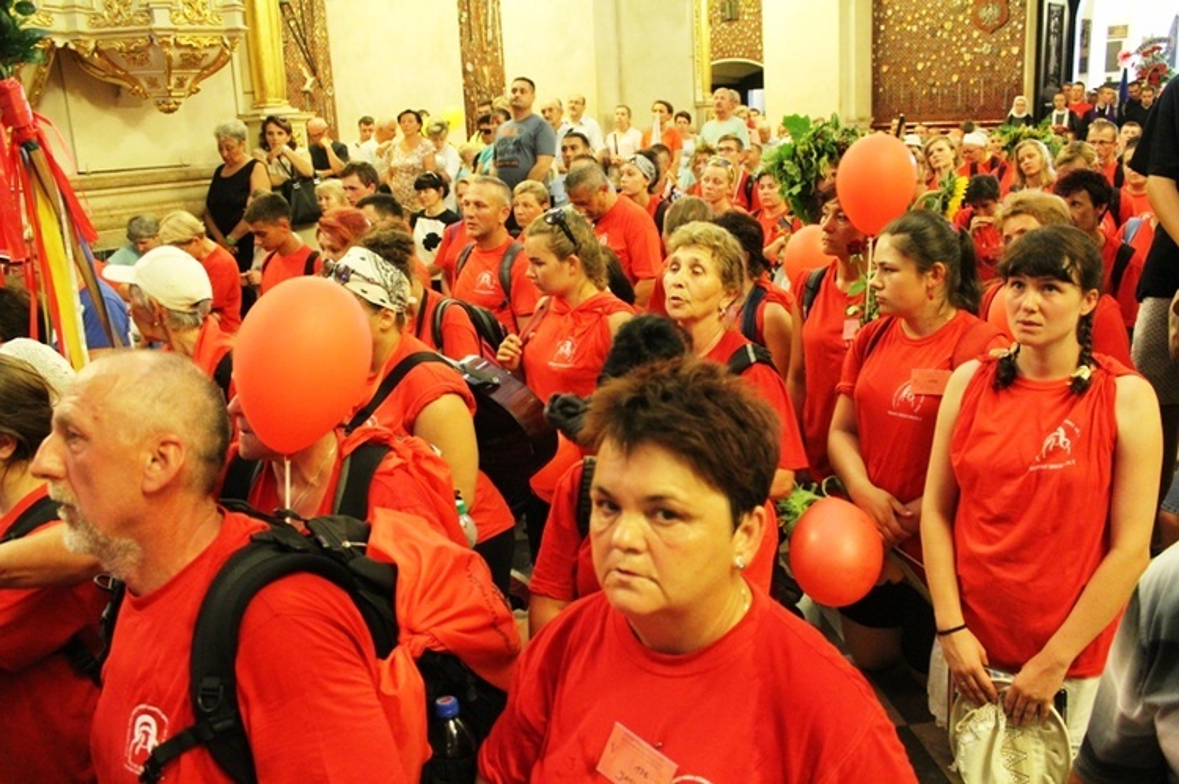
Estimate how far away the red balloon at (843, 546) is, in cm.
333.6
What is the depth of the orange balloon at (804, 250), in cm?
534.8
